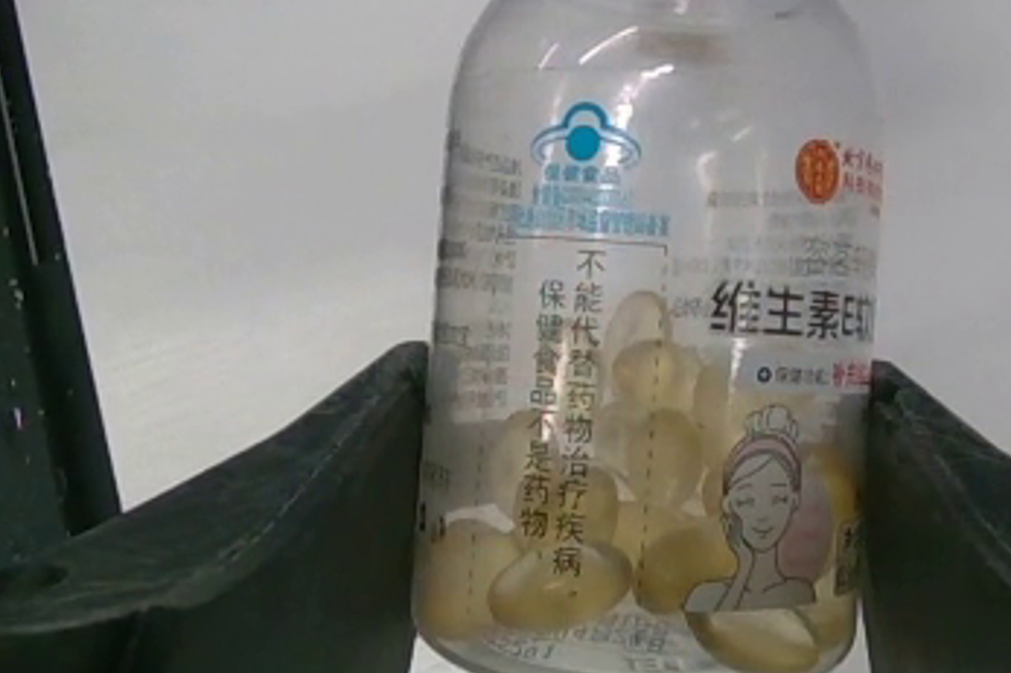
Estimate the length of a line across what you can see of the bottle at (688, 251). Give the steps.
Real size ≈ 4.6 cm
Edge pixels: (442, 237), (876, 262)
Size in the image = √((876 − 442)² + (262 − 237)²) = 435 px
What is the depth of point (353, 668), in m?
0.108
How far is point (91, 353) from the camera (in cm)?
42.8
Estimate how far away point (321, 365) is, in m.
0.428
